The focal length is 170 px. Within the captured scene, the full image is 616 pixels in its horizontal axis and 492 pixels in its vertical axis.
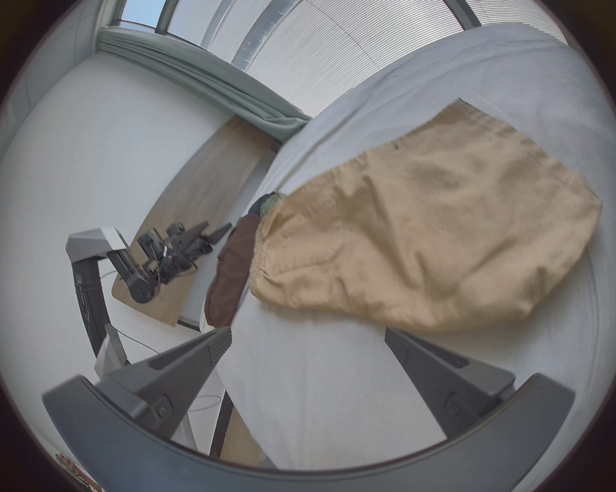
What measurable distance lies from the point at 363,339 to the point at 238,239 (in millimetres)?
475

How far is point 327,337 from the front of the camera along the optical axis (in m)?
0.18

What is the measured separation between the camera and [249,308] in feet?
1.20

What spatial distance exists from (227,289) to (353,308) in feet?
1.30

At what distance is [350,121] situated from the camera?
43.0cm

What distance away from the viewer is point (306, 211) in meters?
0.29

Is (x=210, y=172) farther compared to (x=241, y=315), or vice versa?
(x=210, y=172)

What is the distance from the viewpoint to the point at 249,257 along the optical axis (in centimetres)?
44.0

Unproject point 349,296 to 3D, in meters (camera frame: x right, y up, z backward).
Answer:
(0.043, -0.051, -0.162)

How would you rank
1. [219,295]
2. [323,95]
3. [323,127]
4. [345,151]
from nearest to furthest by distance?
[345,151] < [219,295] < [323,127] < [323,95]

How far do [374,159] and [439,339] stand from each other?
230 millimetres

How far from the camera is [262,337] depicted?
0.897ft

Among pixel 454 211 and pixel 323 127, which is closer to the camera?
pixel 454 211

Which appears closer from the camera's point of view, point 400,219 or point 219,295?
point 400,219

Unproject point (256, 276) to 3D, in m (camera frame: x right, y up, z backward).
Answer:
(-0.097, -0.057, -0.308)

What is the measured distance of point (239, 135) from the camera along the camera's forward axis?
3.414ft

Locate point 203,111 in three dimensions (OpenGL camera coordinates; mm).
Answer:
(-782, 1020, -909)

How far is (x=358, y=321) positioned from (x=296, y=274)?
10.4 centimetres

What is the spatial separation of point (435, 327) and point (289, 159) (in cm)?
86.3

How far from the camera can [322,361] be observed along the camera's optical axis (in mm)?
167

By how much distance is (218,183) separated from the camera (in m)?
0.92

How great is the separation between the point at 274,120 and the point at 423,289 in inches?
52.64

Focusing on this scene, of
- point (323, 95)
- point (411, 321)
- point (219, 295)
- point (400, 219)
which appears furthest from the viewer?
point (323, 95)
